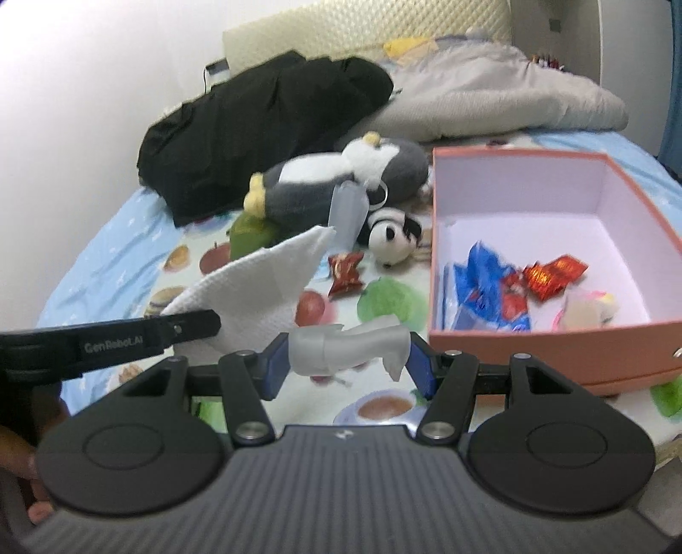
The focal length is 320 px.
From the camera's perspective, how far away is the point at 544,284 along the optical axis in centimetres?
33.8

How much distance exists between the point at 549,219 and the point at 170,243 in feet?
2.532

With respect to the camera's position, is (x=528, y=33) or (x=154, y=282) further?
(x=528, y=33)

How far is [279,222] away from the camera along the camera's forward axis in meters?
0.514

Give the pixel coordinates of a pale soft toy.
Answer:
[590,309]

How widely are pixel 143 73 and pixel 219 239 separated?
5.886 feet

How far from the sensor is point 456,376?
80 millimetres

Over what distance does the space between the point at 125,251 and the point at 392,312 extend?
2.261 ft

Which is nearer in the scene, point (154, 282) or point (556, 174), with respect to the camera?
point (556, 174)

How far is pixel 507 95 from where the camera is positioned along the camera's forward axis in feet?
2.089

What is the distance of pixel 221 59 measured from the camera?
1743 millimetres

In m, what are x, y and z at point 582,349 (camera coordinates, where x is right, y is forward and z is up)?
(0.182, 0.188, -0.066)

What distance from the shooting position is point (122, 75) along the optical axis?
1.275 meters

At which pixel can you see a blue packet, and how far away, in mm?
(485, 290), 328 mm

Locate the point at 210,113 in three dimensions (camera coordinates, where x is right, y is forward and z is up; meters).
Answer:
(-0.336, 0.669, 0.372)

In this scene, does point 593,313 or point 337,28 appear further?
point 337,28

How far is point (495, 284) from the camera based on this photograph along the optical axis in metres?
0.343

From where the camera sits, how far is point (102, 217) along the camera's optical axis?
4.139 ft

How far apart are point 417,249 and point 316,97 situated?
39.5 cm
